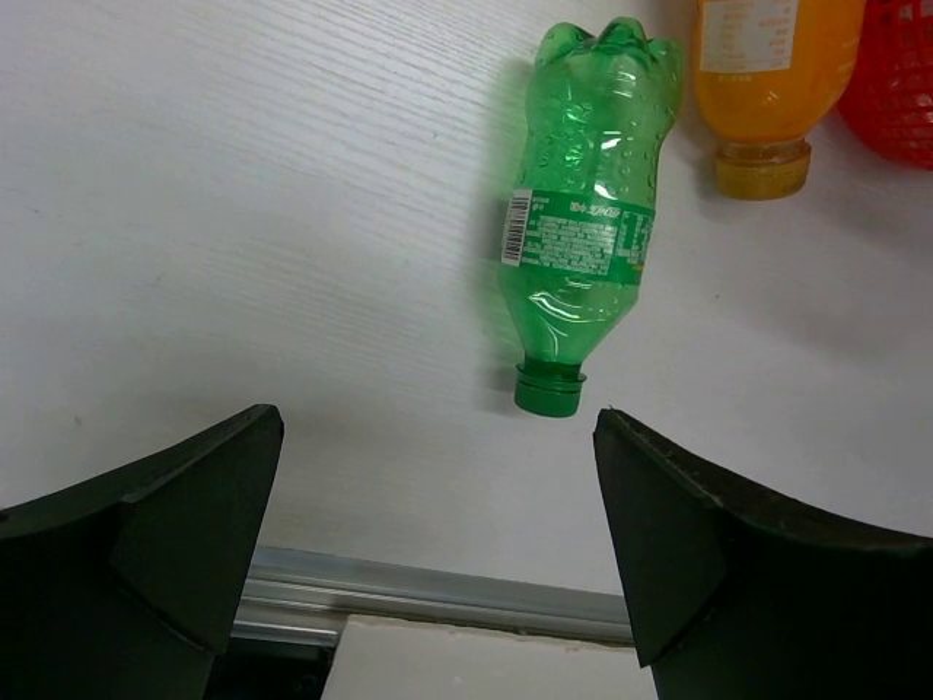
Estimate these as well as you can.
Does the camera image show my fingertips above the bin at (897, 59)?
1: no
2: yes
1
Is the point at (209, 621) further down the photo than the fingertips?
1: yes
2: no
1
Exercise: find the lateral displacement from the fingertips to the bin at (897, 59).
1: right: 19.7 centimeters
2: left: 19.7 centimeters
1
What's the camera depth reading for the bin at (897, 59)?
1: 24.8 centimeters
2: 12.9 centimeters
1
